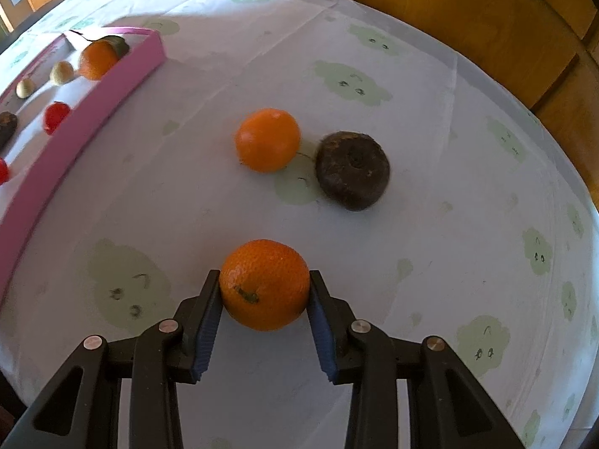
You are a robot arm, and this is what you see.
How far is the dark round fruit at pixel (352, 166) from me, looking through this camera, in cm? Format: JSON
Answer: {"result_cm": 13.2}
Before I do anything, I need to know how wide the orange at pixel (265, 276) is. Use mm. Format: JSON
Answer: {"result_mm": 40}
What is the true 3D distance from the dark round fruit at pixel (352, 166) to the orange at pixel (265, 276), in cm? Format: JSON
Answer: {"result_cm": 7.4}
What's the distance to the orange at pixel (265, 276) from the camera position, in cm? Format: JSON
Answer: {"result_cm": 10.3}
